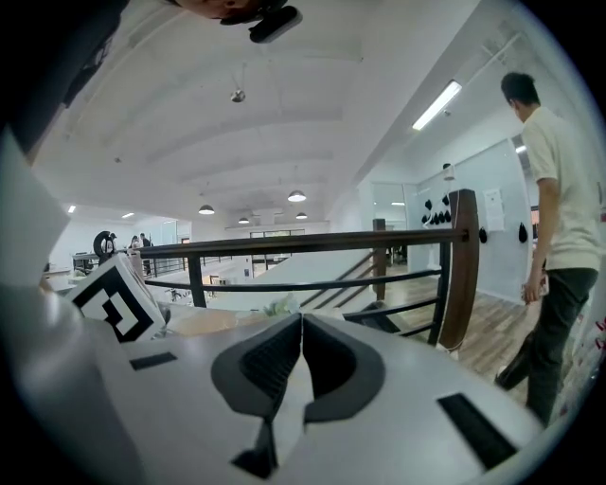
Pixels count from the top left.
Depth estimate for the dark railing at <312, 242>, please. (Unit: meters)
It's about 0.60 m away.
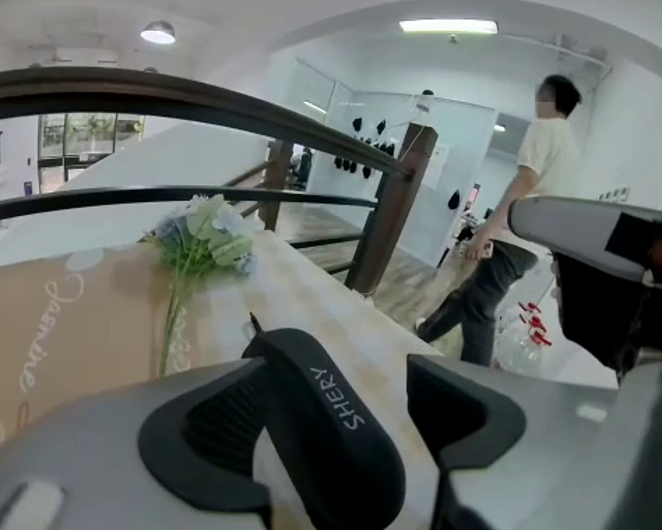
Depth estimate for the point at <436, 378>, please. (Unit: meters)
It's about 0.08 m away.
